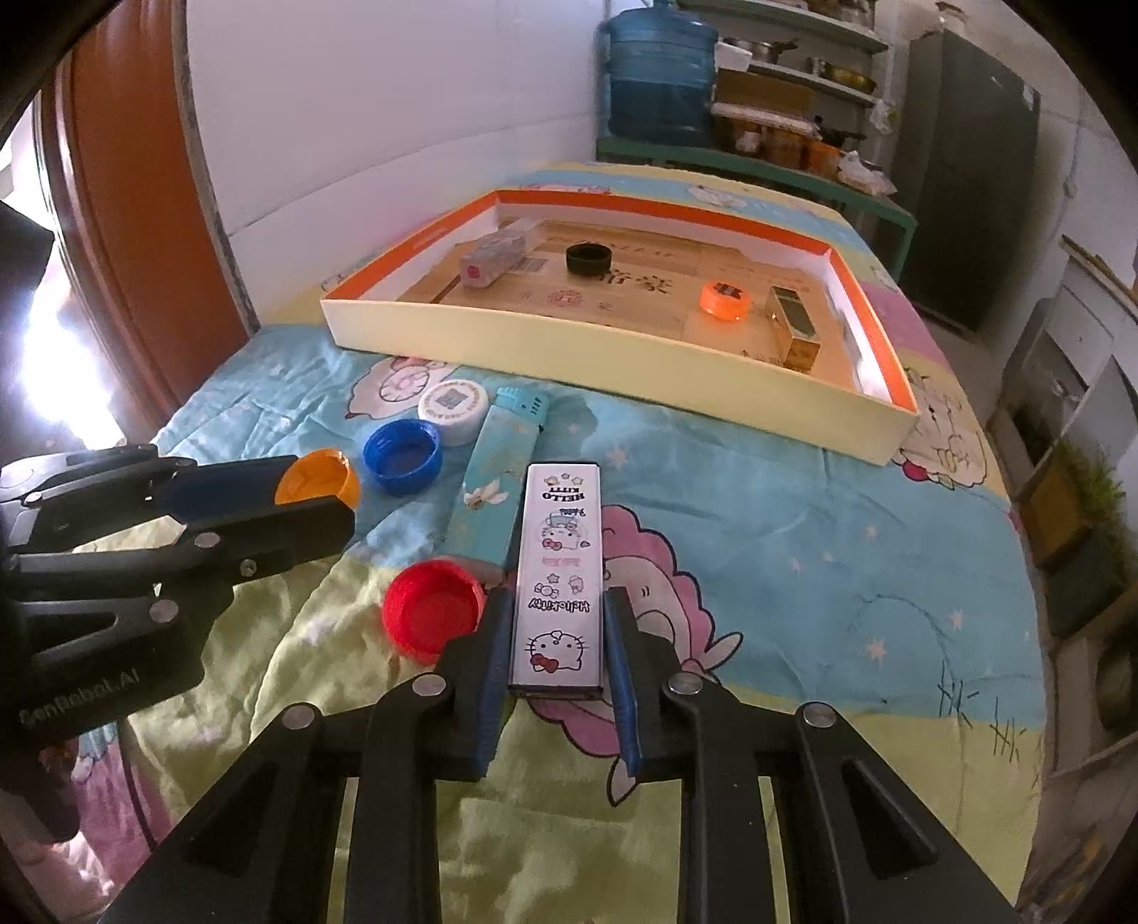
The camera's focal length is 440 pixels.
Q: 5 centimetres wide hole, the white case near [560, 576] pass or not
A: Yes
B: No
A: A
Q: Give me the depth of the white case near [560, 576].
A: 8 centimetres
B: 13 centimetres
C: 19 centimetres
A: B
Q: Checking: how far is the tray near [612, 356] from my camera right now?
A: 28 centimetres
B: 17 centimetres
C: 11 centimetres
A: B
